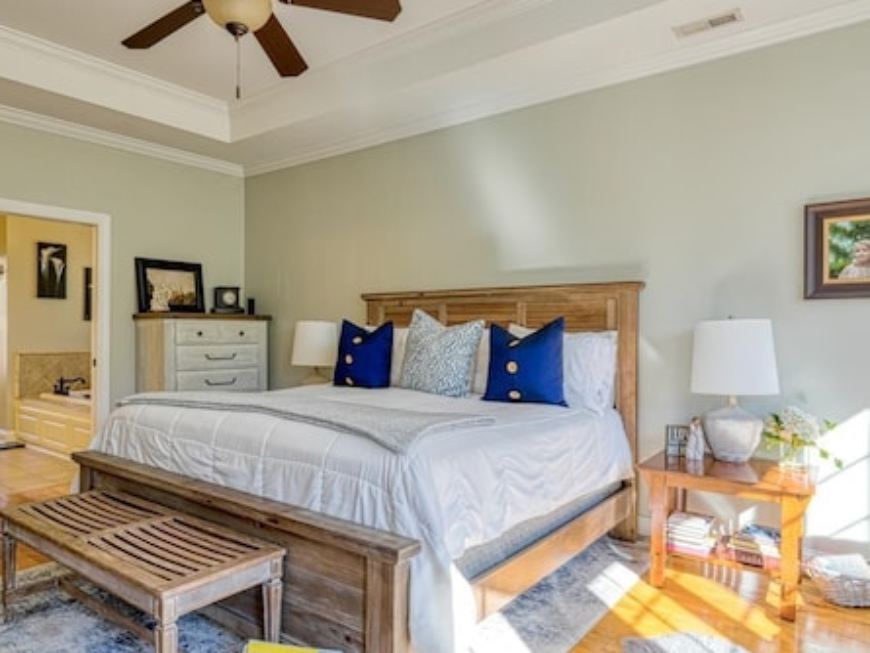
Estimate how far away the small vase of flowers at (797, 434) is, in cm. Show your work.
Edge pixels: (763, 427), (835, 427)
True span ≈ 31.6 cm
Span in the image = 835 − 763 = 72 px
Focal length ≈ 630 px
Depth = focal length × true span / span in the image = 630 × 31.6 / 72 = 276.5 cm
